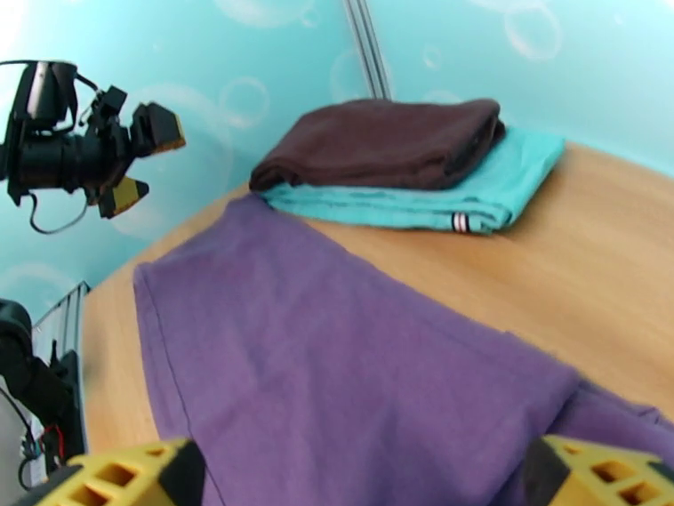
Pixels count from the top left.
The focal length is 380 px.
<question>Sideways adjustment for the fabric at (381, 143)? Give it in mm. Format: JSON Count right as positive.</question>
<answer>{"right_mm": 18}</answer>
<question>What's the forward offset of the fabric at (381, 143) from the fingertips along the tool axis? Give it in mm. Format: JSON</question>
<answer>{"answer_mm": 398}</answer>
